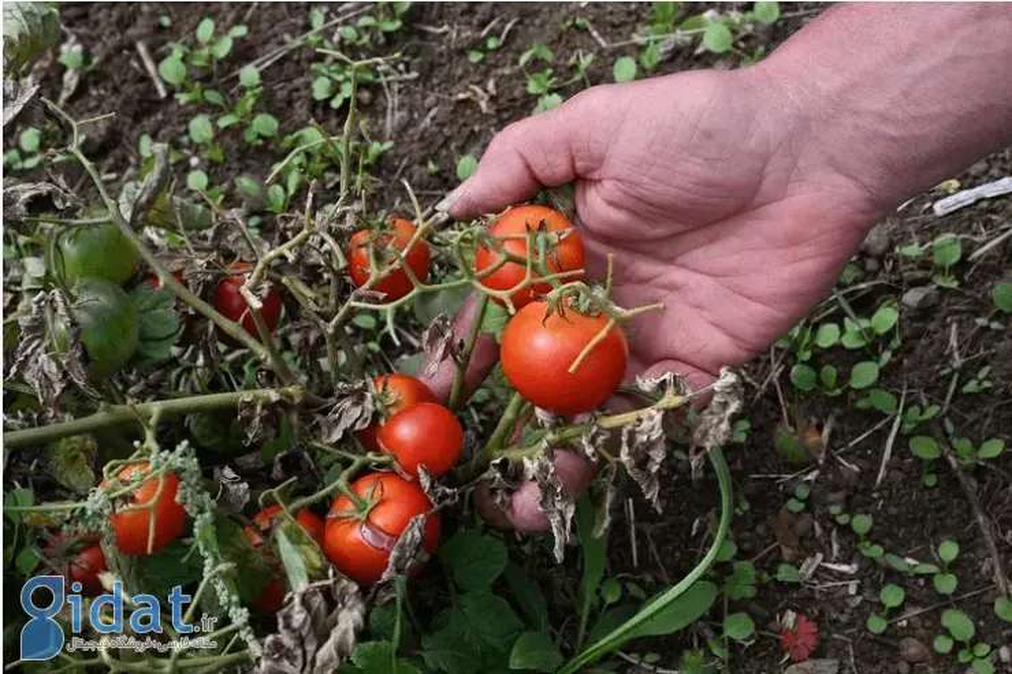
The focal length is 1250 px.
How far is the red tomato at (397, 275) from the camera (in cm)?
50.6
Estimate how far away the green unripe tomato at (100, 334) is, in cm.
47.4
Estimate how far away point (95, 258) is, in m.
0.51
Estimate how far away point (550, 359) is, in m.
0.43
